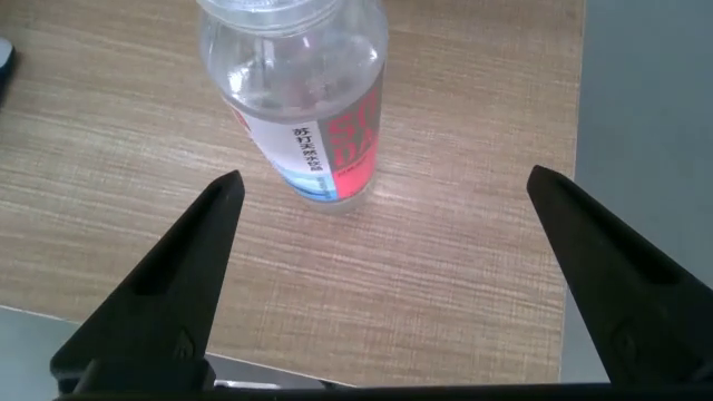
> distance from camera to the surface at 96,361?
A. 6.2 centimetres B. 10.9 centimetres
A
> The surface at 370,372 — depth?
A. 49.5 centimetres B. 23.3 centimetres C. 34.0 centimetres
B
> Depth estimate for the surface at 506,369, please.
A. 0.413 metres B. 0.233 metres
B
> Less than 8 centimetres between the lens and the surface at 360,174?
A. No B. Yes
A
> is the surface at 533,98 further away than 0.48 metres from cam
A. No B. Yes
A
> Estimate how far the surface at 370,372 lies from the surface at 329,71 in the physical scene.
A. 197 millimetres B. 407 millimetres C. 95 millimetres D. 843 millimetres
A
